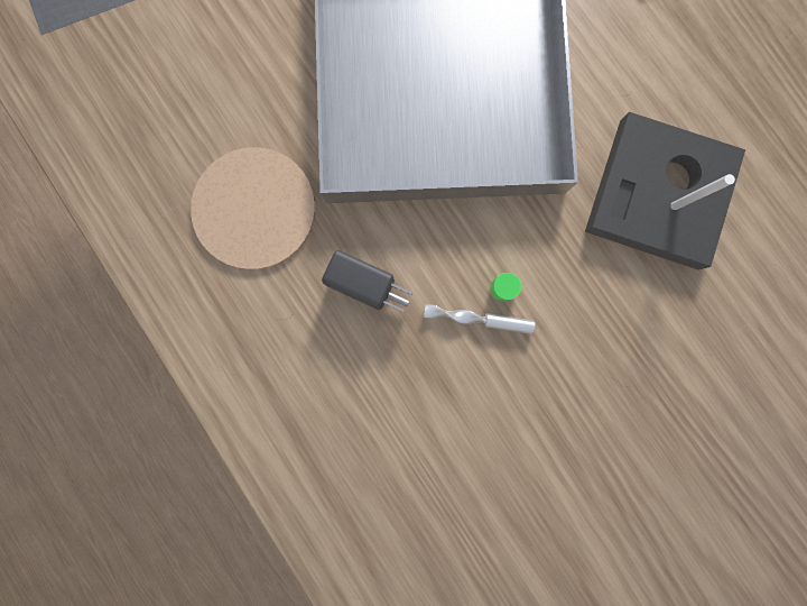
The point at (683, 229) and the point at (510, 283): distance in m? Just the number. 0.13
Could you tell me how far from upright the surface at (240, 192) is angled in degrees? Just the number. 90
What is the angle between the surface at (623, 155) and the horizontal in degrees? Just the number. 1
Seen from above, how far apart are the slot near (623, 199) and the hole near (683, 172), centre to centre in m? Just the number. 0.05
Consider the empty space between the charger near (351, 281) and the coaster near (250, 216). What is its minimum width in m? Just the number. 0.03
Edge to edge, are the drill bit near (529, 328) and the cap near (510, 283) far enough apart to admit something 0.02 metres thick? no
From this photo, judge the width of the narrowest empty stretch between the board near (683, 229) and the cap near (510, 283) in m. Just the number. 0.06
